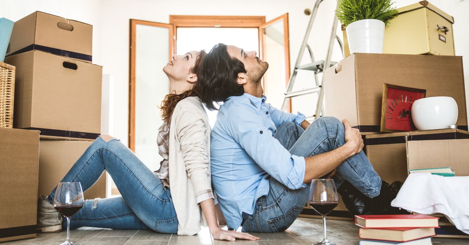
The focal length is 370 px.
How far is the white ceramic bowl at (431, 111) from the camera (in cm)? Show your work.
Endpoints: (411, 113), (458, 113)
Actual span ≈ 22.9 cm
Span in the image = 458 - 411 = 47 px
Depth = focal length · actual span / span in the image = 370 · 22.9 / 47 = 180.3 cm
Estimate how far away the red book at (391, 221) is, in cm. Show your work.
Endpoints: (354, 221), (438, 220)
Actual span ≈ 25.9 cm
Span in the image = √((438 - 354)² + (221 - 220)²) = 84 px
Depth = focal length · actual span / span in the image = 370 · 25.9 / 84 = 114.1 cm
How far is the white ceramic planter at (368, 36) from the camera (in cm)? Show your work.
Endpoints: (346, 35), (384, 35)
Actual span ≈ 21.8 cm
Span in the image = 384 - 346 = 38 px
Depth = focal length · actual span / span in the image = 370 · 21.8 / 38 = 212.3 cm
